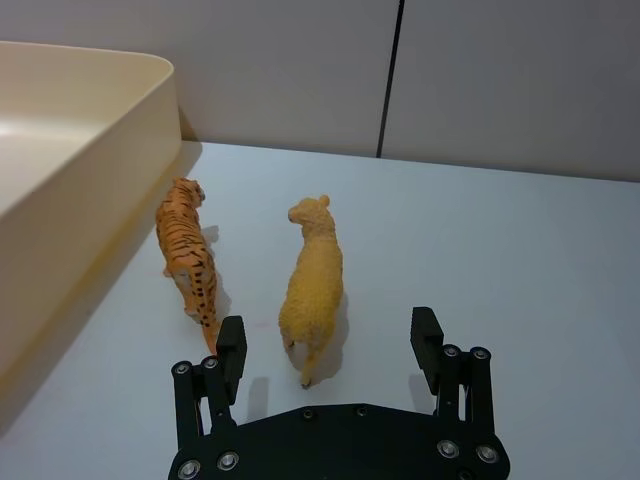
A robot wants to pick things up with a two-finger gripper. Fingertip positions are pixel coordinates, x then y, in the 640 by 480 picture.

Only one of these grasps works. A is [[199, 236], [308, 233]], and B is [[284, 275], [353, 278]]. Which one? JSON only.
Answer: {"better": "B", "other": "finger_hits_object"}

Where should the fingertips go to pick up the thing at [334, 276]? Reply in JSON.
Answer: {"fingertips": [[278, 275], [359, 279]]}

